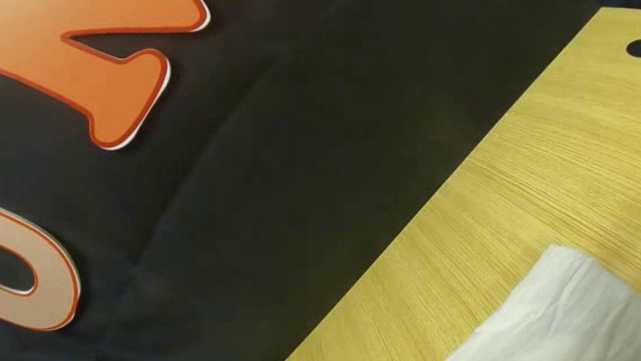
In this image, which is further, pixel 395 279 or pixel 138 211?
pixel 395 279

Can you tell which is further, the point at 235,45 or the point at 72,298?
the point at 72,298

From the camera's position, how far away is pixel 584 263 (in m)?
0.232

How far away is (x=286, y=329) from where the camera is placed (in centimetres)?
52.5

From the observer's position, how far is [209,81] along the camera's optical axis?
1.119ft

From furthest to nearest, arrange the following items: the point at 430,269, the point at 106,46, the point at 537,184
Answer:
the point at 430,269, the point at 537,184, the point at 106,46

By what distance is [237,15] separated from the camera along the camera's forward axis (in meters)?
0.317

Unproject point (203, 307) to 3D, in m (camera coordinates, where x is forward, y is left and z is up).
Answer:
(0.464, 0.167, -0.194)

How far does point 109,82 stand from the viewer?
0.305m

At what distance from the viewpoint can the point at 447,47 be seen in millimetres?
391

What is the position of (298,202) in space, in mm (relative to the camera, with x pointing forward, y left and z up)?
(433, 26, -29)

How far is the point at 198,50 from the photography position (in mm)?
322

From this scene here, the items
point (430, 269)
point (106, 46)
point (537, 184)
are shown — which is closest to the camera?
point (106, 46)

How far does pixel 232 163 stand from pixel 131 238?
0.159 meters

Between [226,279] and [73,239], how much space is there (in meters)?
0.214

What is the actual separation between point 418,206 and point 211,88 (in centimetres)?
31.9

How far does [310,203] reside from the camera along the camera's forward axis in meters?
0.439

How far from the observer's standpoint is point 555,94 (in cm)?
40.8

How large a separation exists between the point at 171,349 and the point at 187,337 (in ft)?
0.148

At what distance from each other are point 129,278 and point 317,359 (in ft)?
1.009

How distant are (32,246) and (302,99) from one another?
15.27 inches

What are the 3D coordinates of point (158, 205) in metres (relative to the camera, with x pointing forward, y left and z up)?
(0.384, 0.182, -0.023)

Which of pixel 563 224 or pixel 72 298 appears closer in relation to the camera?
pixel 563 224
